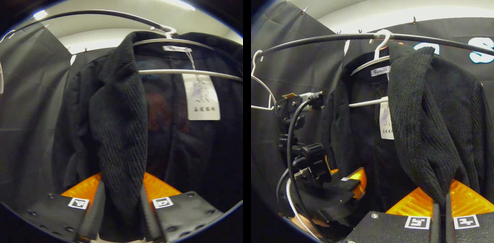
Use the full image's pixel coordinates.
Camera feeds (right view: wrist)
Distance of the surface at x=361, y=26 from the lens, in mm? Leave out the unit. -> 1300
Let me know the depth of the rail at pixel x=338, y=38. In mm, please. Leave out the unit. -> 328
Which is the closer of the two, the surface at x=483, y=107 or the surface at x=372, y=115? -> surface at x=483, y=107
